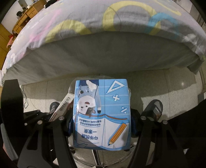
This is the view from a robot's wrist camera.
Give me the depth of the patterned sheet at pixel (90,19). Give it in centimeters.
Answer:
The camera is 10 cm from the patterned sheet at pixel (90,19).
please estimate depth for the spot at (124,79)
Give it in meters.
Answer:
0.09 m or so.
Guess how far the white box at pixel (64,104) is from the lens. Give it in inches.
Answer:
It's about 6 in away.
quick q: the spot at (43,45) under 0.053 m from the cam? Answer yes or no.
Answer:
No.
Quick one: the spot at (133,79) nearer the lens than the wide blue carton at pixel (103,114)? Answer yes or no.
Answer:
No.
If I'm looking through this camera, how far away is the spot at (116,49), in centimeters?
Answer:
Maybe 17 cm.
